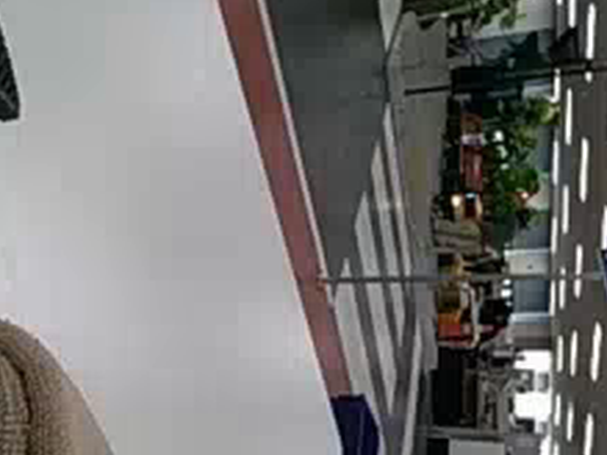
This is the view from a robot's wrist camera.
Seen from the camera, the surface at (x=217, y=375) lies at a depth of 45 cm.
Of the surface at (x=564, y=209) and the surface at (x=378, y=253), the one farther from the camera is the surface at (x=564, y=209).
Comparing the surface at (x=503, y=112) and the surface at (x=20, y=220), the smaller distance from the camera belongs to the surface at (x=20, y=220).
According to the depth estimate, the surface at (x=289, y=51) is 346 cm from the camera.
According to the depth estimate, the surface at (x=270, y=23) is 318 cm from the camera.
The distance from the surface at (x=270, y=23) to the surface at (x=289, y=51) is 30 cm.
